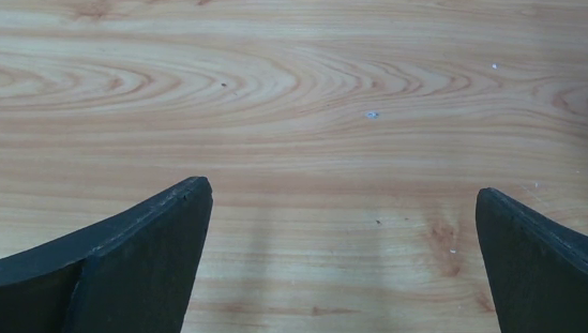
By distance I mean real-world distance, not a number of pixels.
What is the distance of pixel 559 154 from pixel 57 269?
0.237 meters

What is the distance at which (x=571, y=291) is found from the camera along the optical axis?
84 millimetres

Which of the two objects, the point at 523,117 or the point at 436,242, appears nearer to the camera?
the point at 436,242

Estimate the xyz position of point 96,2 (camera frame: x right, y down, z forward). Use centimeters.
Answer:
(-12.5, -10.5, 30.2)

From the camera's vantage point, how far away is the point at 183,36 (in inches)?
11.22

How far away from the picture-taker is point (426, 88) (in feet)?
0.843

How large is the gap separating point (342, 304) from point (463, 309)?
0.054 metres

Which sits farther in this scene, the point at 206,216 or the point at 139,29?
the point at 139,29

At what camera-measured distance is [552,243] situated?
0.092m

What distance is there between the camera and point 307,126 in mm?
251

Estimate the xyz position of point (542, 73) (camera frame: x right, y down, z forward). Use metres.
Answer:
(0.147, -0.055, 0.256)

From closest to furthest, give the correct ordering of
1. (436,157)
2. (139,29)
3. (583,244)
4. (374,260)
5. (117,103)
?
1. (583,244)
2. (374,260)
3. (436,157)
4. (117,103)
5. (139,29)

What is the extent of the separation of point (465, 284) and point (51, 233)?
196 mm

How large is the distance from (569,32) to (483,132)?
3.92 inches

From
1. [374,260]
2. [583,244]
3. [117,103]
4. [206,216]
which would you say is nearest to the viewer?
[583,244]

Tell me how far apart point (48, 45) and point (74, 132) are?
6.8cm

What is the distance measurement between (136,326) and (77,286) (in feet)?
0.088

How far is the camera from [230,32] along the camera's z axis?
0.285m

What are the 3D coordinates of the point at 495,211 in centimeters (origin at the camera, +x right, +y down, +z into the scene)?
(5.7, 1.3, 12.6)

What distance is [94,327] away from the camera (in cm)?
8.8

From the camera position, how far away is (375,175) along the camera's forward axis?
0.236 m

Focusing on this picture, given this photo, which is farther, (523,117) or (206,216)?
(523,117)

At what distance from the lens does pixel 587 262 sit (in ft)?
0.267
